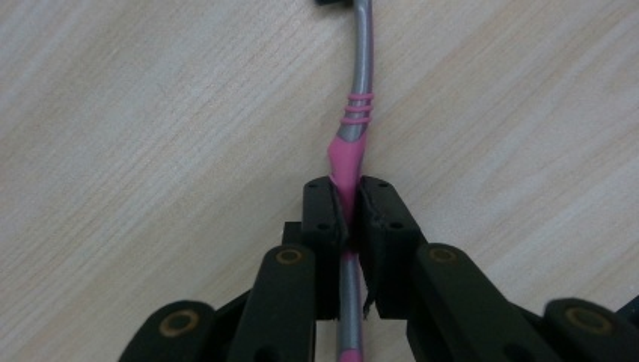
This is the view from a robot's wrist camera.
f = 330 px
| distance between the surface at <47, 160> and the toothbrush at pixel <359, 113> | 10 centimetres. |
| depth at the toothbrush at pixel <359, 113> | 9 centimetres. |
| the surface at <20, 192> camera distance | 11 centimetres. |
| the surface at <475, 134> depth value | 11 centimetres. |
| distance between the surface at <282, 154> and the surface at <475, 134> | 6 centimetres. |
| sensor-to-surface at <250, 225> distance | 11 centimetres. |
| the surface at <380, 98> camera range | 10 centimetres. |
